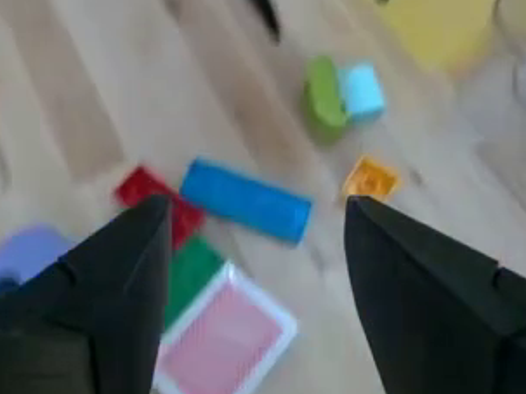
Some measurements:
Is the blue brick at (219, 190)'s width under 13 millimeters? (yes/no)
No.
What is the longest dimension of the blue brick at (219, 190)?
About 97 millimeters.
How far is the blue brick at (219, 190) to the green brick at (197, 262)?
About 57 millimeters.
